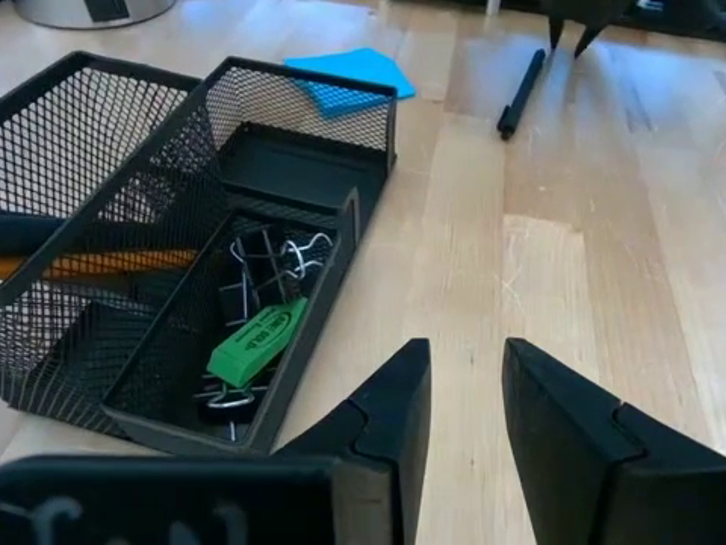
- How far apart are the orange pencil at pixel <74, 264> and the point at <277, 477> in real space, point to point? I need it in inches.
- It's about 5.3 inches.
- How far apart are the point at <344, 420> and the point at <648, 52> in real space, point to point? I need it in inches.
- It's about 20.2 inches.
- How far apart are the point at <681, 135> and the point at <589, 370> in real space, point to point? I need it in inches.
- It's about 9.4 inches.
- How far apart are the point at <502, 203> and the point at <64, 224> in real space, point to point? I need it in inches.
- It's about 9.0 inches.
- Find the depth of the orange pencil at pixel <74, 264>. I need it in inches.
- That's 5.7 inches.
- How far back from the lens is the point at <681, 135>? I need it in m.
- Its depth is about 0.348 meters.
